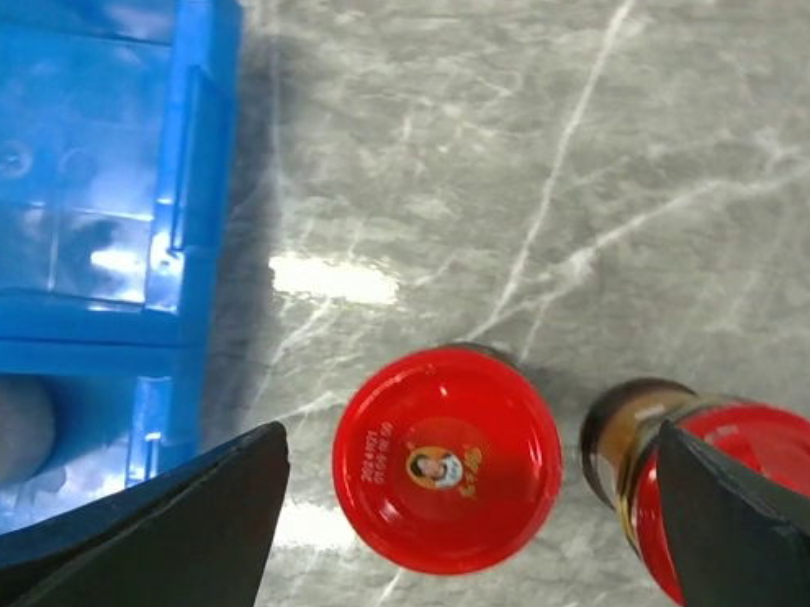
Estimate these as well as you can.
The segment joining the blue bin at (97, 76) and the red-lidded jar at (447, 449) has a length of 27.2 centimeters.
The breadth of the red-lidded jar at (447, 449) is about 6.5 centimeters.
